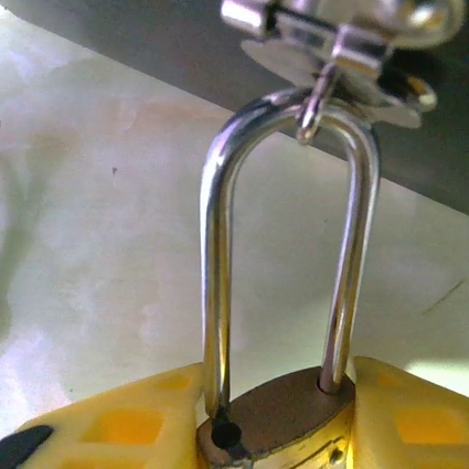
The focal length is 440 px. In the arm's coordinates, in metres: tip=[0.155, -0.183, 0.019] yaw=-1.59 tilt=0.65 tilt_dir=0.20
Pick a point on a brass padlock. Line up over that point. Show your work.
Brass padlock: pixel (283, 434)
Spot straight below the gripper: (276, 357)
Error right in the image ≈ 0.005 m
Error up in the image ≈ -0.007 m
Image right, in the arm's axes = (cos(yaw), sin(yaw)) = (cos(-1.59), sin(-1.59)) = (-0.019, -1.000)
Image up, in the arm's axes = (-sin(yaw), cos(yaw)) = (1.000, -0.019)
Move = error right × image right + error up × image up = 0.005 × (-0.019, -1.000) + (-0.007) × (1.000, -0.019) = (-0.007, -0.005) m
Goal = tip + move = (0.155, -0.183) + (-0.007, -0.005) = (0.148, -0.188) m
Length of the move = √((-0.007)² + (-0.005)²) = 0.009 m
Already lined up (within 0.02 m)? 0.009 < 0.02, so yes
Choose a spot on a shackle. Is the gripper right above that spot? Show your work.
Shackle: pixel (269, 114)
Spot straight below the gripper: (276, 357)
Error right in the image ≈ 0.006 m
Error up in the image ≈ 0.039 m
Image right, in the arm's axes = (cos(yaw), sin(yaw)) = (cos(-1.59), sin(-1.59)) = (-0.019, -1.000)
Image up, in the arm's axes = (-sin(yaw), cos(yaw)) = (1.000, -0.019)
Move = error right × image right + error up × image up = 0.006 × (-0.019, -1.000) + 0.039 × (1.000, -0.019) = (0.039, -0.007) m
Goal = tip + move = (0.155, -0.183) + (0.039, -0.007) = (0.194, -0.190) m
Length of the move = √(0.039² + (-0.007)²) = 0.040 m
Lined up (within 0.02 m)? 0.040 ≥ 0.02, so no
